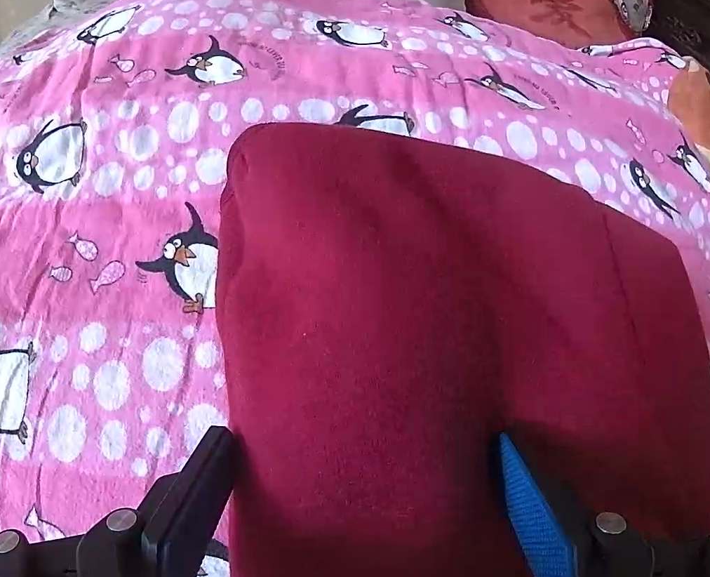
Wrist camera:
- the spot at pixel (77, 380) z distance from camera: 15.6 cm
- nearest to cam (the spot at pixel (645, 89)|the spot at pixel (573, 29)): the spot at pixel (645, 89)
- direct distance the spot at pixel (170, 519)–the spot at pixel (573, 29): 92.6 cm
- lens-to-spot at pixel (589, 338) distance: 11.6 cm
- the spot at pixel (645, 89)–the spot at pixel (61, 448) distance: 66.2 cm
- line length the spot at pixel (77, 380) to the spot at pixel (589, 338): 19.6 cm
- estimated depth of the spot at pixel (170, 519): 7.2 cm
